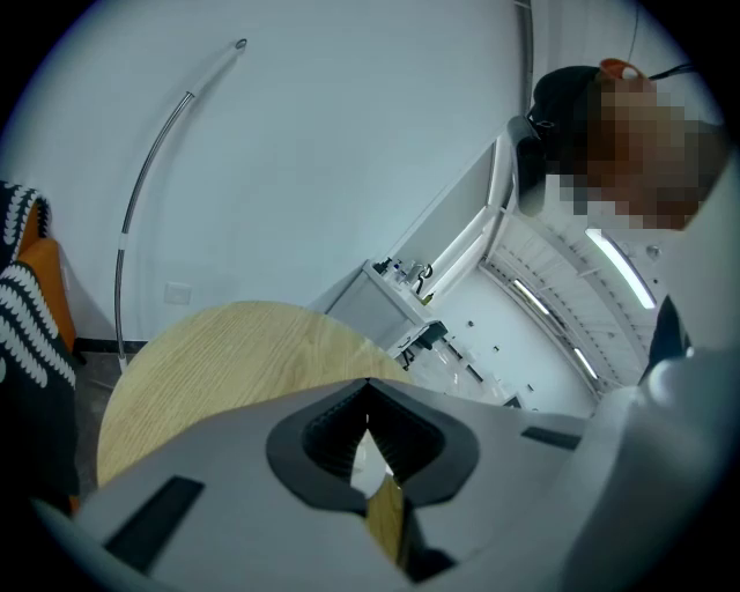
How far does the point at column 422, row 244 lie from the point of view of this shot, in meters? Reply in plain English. The distance from the camera to the point at column 422, row 244 is 1.738m.
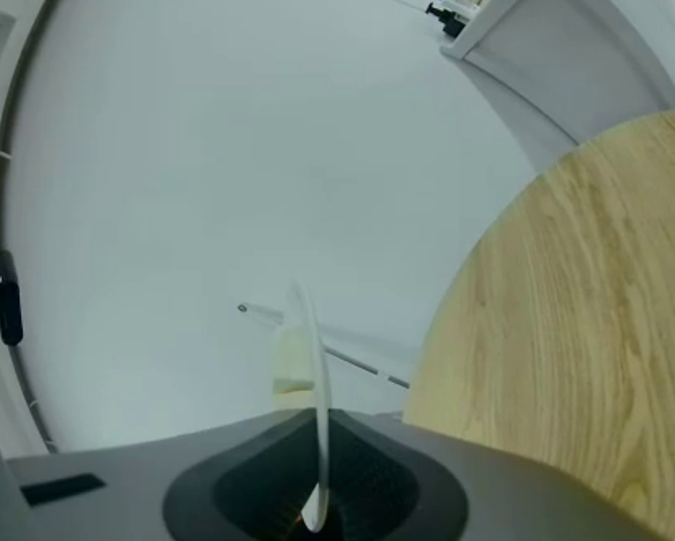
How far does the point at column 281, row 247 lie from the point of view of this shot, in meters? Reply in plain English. The distance from the camera to the point at column 281, row 247 is 0.785m.
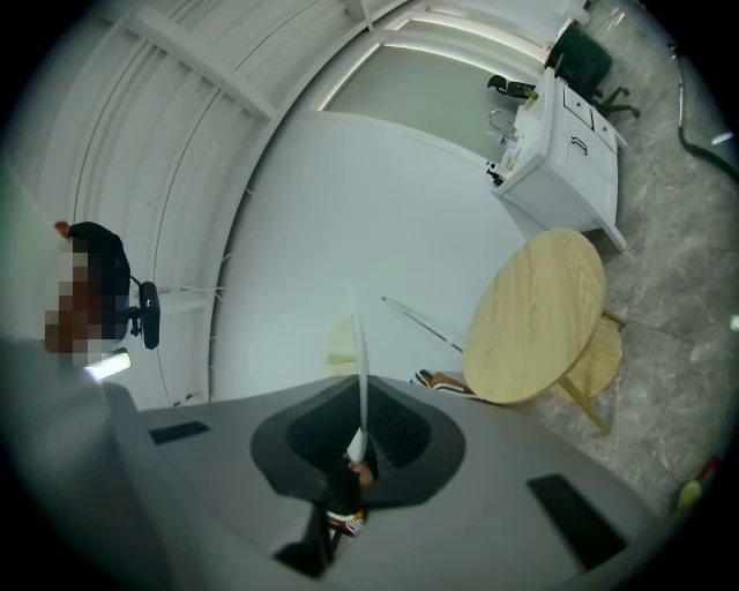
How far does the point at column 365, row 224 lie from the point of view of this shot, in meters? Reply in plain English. The distance from the camera to the point at column 365, row 224 is 1.179m.
